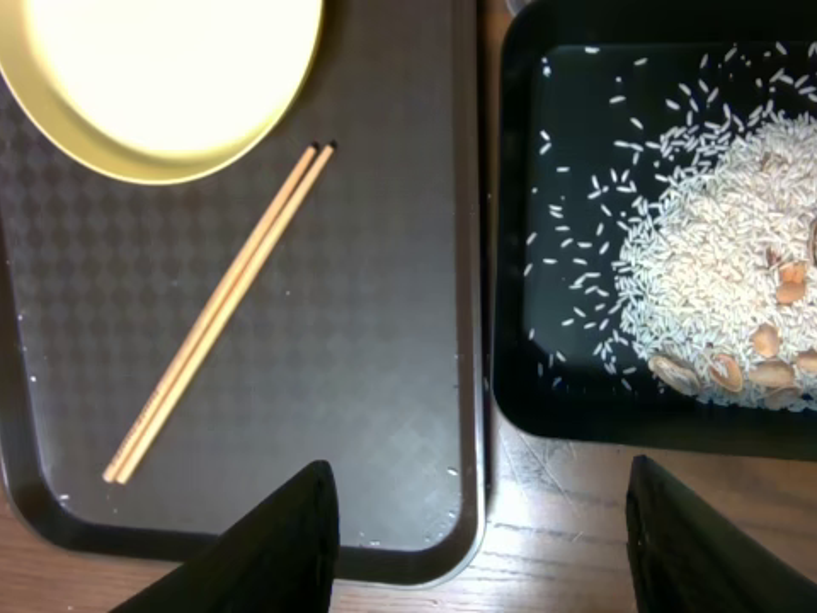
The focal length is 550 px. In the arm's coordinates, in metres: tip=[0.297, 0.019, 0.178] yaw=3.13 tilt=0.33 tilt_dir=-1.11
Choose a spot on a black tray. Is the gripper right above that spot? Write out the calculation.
Black tray: at (337, 380)
Going straight down, the gripper lands at: (531, 324)
Offset right in the image ≈ -0.105 m
Offset up in the image ≈ -0.034 m
Image right, in the arm's axes = (cos(yaw), sin(yaw)) = (cos(3.13), sin(3.13)) = (-1.000, 0.012)
Image up, in the arm's axes = (-sin(yaw), cos(yaw)) = (-0.012, -1.000)
Move = offset right * image right + offset up * image up = -0.105 * (-1.000, 0.012) + (-0.034) * (-0.012, -1.000) = (0.105, 0.033) m
Target = tip + move = (0.297, 0.019) + (0.105, 0.033) = (0.402, 0.052) m
Length of the move = sqrt(0.105^2 + 0.033^2) = 0.110 m
Lined up (within 0.02 m)? 0.110 >= 0.02, so no
